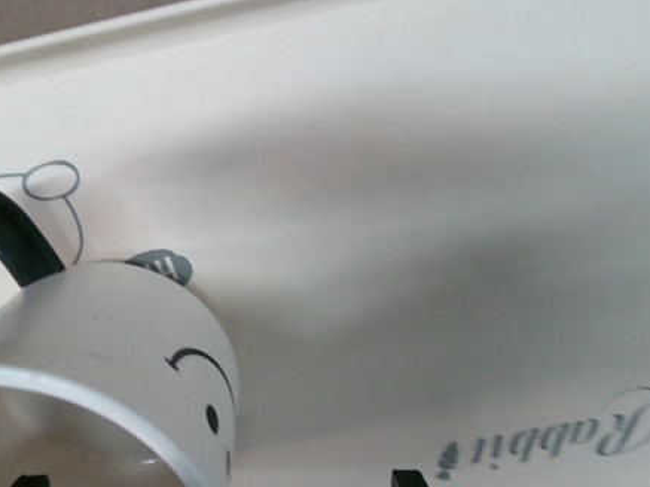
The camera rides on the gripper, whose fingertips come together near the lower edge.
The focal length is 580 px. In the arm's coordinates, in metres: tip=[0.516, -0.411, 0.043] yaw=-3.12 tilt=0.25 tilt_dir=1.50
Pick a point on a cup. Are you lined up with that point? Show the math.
Cup: pixel (122, 350)
Where the gripper would land: (224, 485)
Error right in the picture ≈ -0.021 m
Error up in the picture ≈ 0.050 m
Picture right, in the arm's axes = (cos(yaw), sin(yaw)) = (cos(-3.12), sin(-3.12)) = (-1.000, -0.022)
Picture up, in the arm's axes = (-sin(yaw), cos(yaw)) = (0.022, -1.000)
Move = error right · picture right + error up · picture up = -0.021 · (-1.000, -0.022) + 0.050 · (0.022, -1.000) = (0.022, -0.050) m
Target = tip + move = (0.516, -0.411) + (0.022, -0.050) = (0.538, -0.461) m
Distance to move = √(0.022² + (-0.050)²) = 0.055 m
Lined up (within 0.02 m)? 0.055 ≥ 0.02, so no
